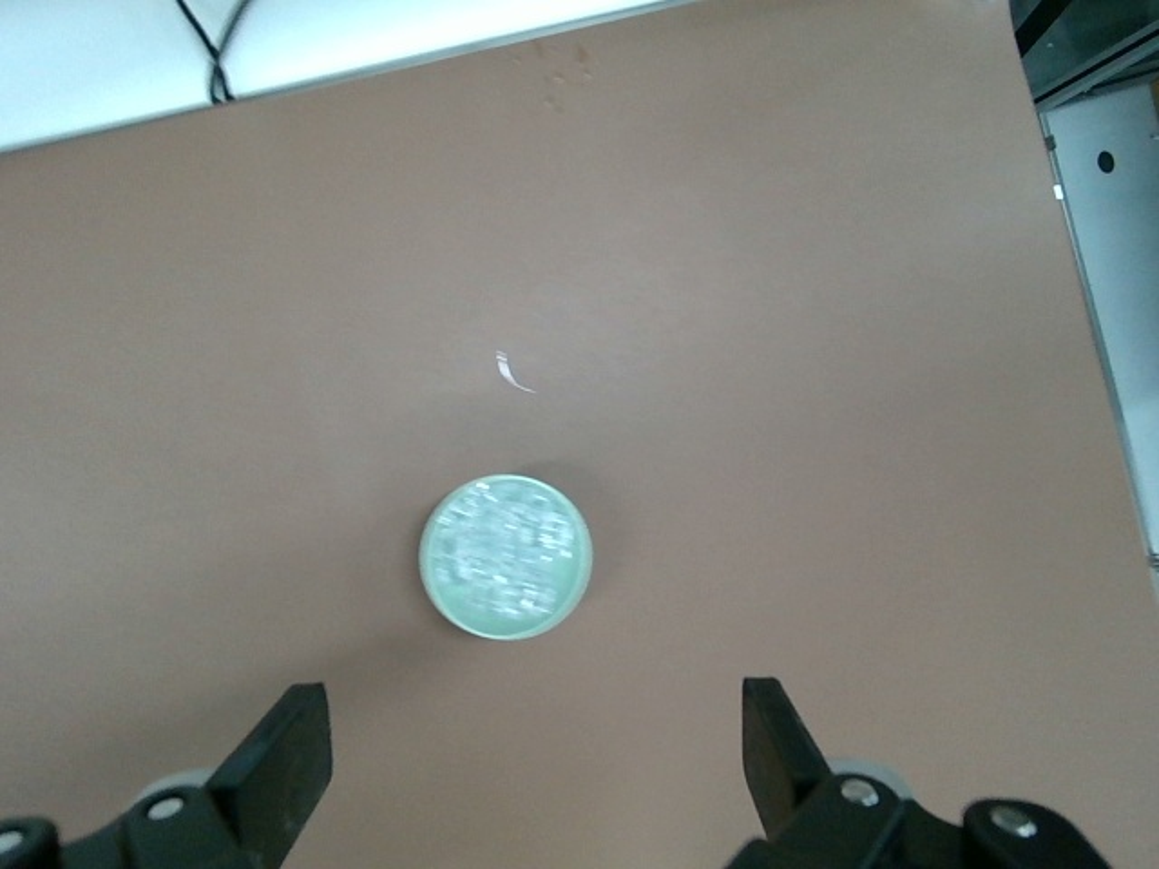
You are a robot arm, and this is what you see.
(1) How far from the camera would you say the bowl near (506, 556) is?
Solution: roughly 59.1 cm
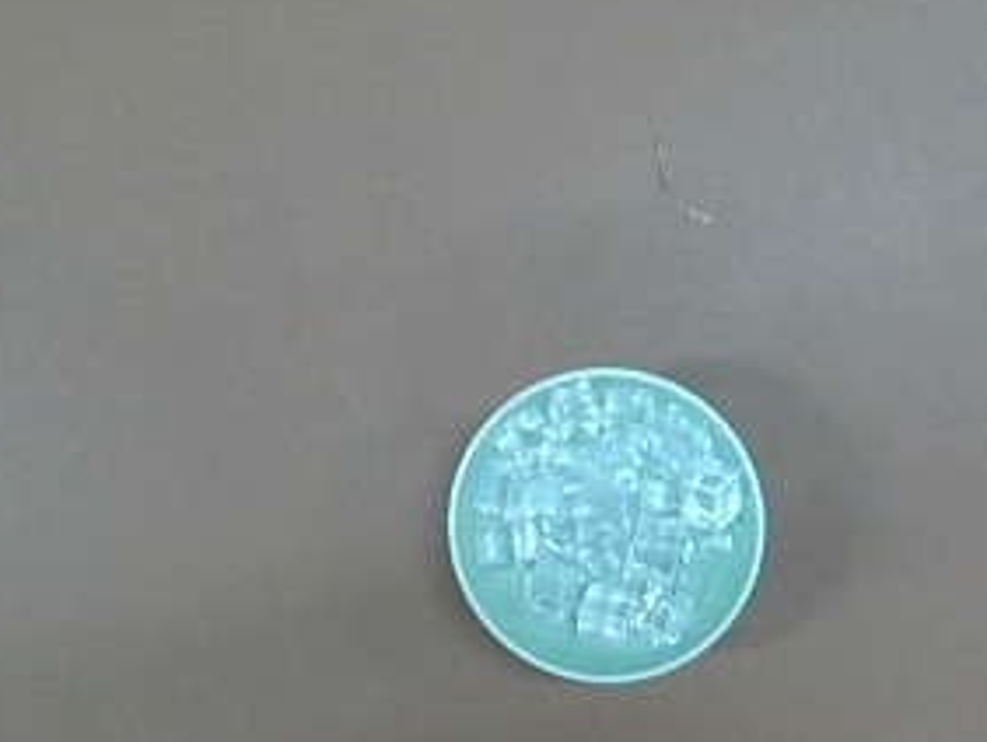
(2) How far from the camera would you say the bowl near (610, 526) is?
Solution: roughly 59.6 cm
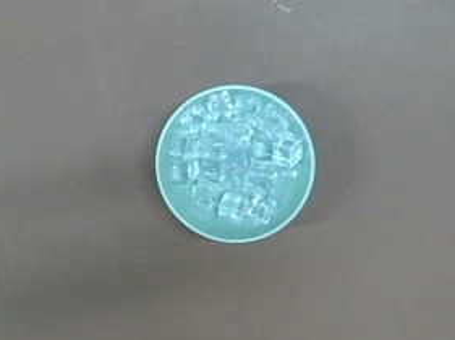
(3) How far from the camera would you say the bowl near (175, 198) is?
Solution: roughly 54.8 cm
